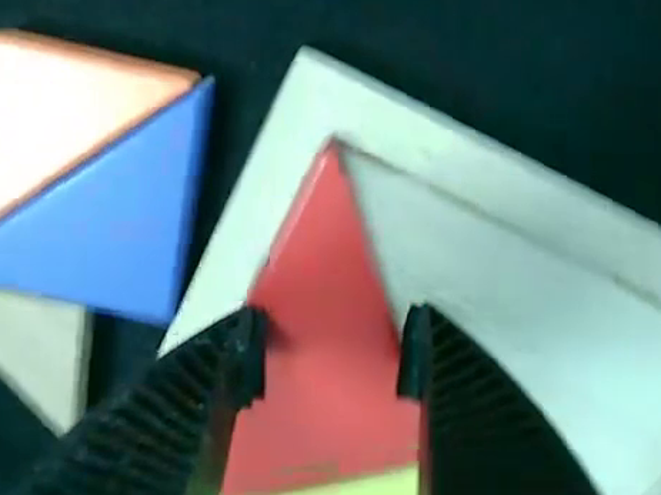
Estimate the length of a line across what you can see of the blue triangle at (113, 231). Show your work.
Actual span ≈ 3.4 cm
Edges: (73, 171), (171, 317)
Span in pixels = √((171 − 73)² + (317 − 171)²) = 176 px
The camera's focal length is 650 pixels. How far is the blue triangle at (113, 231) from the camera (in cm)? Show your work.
Distance = focal length × actual span ÷ span in pixels = 650 × 3.4 ÷ 176 = 12.6 cm
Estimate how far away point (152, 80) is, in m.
0.113
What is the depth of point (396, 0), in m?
0.107
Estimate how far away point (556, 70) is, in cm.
11.0
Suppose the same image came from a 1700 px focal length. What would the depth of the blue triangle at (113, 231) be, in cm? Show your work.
Distance = focal length × actual span ÷ span in pixels = 1700 × 3.4 ÷ 176 = 32.8 cm
